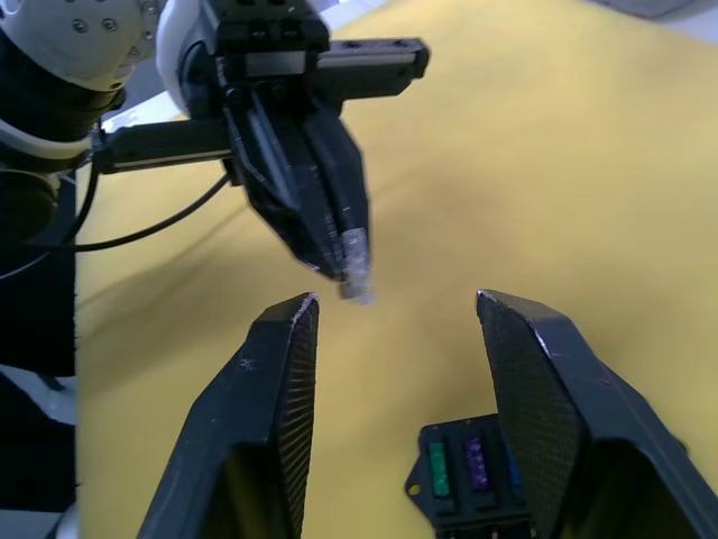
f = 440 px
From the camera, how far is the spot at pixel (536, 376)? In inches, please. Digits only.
2.7

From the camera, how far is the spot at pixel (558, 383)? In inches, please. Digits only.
2.5

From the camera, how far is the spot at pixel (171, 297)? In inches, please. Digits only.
11.8

